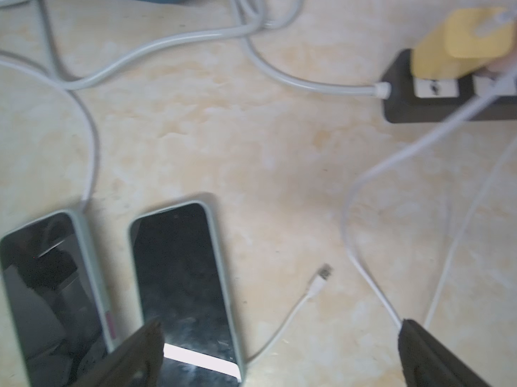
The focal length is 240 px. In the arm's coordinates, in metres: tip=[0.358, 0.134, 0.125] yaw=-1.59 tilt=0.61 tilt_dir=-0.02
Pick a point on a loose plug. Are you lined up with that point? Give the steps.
Loose plug: pixel (324, 271)
Spot straight below the gripper: (289, 269)
Gap right in the picture ≈ 0.030 m
Gap up in the picture ≈ -0.001 m
Picture right, in the arm's axes = (cos(yaw), sin(yaw)) = (cos(-1.59), sin(-1.59)) = (-0.019, -1.000)
Picture up, in the arm's axes = (-sin(yaw), cos(yaw)) = (1.000, -0.019)
Move = gap right * picture right + gap up * picture up = 0.030 * (-0.019, -1.000) + (-0.001) * (1.000, -0.019) = (-0.002, -0.030) m
Target = tip + move = (0.358, 0.134) + (-0.002, -0.030) = (0.356, 0.104) m
Length of the move = sqrt((-0.002)^2 + (-0.030)^2) = 0.030 m
Lined up (within 0.02 m)? 0.030 >= 0.02, so no
